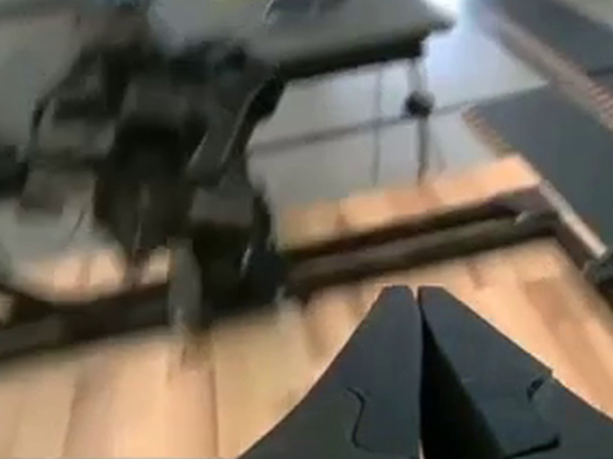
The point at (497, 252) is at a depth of 78.0cm.
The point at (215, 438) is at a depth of 63.4cm.
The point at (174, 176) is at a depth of 55.0cm.
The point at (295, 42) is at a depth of 103.3cm.
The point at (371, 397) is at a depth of 7.1cm.
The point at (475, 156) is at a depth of 264.3cm.
